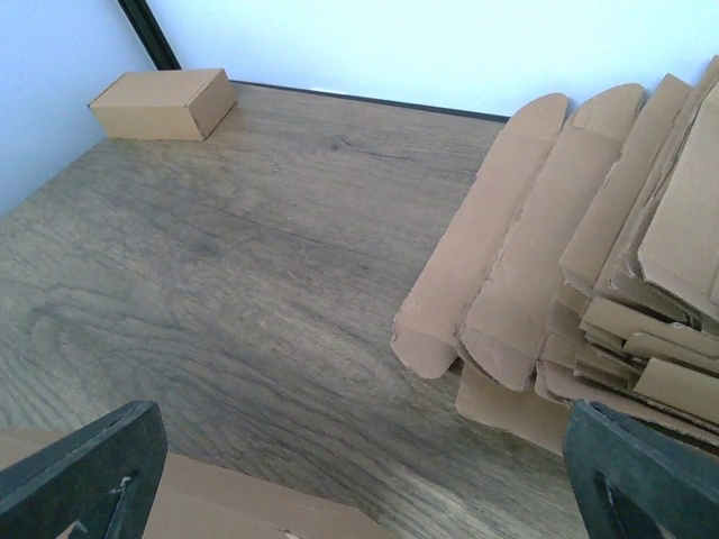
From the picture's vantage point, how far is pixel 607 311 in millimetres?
256

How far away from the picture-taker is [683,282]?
25.2 cm

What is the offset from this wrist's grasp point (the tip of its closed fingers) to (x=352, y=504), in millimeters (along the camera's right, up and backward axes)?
(-5, -116, -184)

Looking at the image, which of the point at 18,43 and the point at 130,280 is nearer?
the point at 130,280

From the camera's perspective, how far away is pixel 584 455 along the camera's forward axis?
87mm

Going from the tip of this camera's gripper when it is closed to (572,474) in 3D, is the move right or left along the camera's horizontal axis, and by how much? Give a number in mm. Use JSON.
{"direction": "right", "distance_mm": 44}

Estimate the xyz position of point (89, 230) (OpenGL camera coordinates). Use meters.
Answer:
(-0.320, 0.046, -0.520)

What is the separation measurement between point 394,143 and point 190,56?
455 mm

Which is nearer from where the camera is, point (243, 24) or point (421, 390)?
point (421, 390)

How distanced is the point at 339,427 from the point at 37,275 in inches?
15.90

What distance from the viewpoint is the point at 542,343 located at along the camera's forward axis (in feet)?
1.017

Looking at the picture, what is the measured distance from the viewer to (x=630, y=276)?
0.252m

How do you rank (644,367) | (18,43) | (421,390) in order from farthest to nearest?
(18,43), (421,390), (644,367)

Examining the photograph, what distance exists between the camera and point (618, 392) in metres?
0.258

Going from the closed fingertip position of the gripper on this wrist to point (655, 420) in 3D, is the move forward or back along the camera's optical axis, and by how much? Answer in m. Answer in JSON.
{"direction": "forward", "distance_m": 0.132}

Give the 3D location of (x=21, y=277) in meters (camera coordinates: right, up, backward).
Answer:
(-0.380, -0.010, -0.492)

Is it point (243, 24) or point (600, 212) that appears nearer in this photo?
point (600, 212)

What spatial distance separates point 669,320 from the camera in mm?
253

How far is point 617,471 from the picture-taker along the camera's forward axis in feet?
0.250

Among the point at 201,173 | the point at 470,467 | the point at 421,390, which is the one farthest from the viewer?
the point at 201,173

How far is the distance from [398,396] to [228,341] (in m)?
0.156

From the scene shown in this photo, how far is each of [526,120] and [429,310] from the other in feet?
0.810

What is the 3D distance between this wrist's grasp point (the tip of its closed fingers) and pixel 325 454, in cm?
22.8

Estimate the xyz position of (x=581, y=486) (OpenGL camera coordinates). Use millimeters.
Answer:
(46, -44, -88)

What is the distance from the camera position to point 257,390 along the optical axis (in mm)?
344

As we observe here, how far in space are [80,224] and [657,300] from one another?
59.2 cm

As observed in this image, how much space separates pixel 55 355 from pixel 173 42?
0.563 meters
